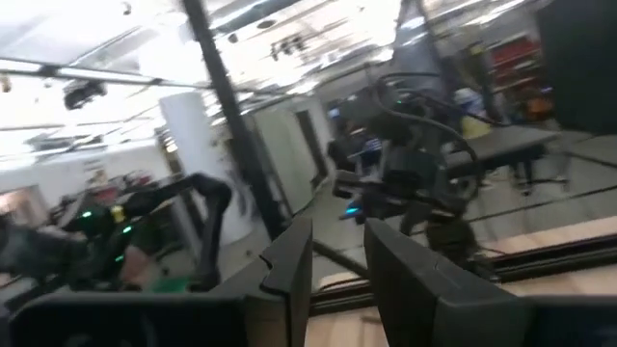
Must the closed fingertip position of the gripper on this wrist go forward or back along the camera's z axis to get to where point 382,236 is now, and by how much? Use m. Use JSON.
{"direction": "back", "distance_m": 0.021}

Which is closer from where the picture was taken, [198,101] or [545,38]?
[545,38]

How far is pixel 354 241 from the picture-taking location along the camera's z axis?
3.46 meters

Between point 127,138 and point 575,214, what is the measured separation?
18.388ft

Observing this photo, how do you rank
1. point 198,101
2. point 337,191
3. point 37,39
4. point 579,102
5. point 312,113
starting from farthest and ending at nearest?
point 312,113
point 198,101
point 579,102
point 37,39
point 337,191

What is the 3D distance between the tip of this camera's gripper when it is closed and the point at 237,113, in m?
0.60

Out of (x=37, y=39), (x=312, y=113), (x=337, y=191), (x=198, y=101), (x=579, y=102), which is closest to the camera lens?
(x=337, y=191)

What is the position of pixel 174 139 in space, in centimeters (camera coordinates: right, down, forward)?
(-193.9, -53.2, 450.0)

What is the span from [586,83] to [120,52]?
5.82 metres

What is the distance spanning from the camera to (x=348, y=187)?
45.3 cm

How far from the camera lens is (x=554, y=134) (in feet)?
3.32

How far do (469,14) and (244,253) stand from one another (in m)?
4.42

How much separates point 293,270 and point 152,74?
524.1 cm

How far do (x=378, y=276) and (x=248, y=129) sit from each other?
0.62m

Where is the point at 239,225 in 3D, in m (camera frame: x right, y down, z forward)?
(-1.079, 0.764, 4.901)

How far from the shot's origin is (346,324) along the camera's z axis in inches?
26.49

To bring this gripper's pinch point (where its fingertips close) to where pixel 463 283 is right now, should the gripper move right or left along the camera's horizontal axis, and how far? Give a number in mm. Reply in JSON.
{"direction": "right", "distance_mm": 20}

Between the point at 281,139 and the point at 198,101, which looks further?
the point at 281,139

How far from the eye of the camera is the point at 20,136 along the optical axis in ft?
13.53

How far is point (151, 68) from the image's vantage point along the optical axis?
14.760 ft

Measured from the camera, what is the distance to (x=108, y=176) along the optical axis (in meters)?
4.72

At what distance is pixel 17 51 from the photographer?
11.072 feet

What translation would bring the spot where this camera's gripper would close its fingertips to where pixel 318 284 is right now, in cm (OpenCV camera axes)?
(1.7, 28.3, 76.0)

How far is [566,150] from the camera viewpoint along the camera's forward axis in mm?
3800

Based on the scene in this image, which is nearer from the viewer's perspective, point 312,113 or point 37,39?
point 37,39

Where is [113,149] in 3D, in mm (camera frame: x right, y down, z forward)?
(-3007, -405, 4785)

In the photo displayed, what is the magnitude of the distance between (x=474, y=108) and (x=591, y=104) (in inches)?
136.20
